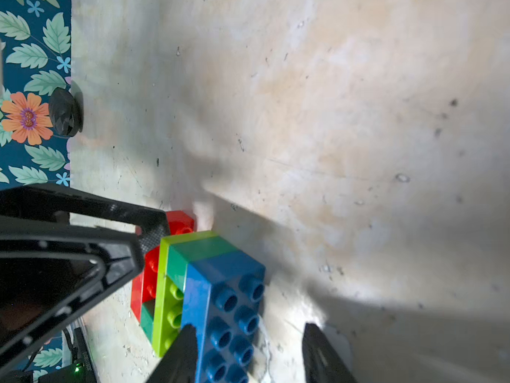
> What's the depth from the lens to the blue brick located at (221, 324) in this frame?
Somewhere near 4.2 in.
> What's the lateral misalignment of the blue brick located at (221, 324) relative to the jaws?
Looks like 0.4 in to the left.
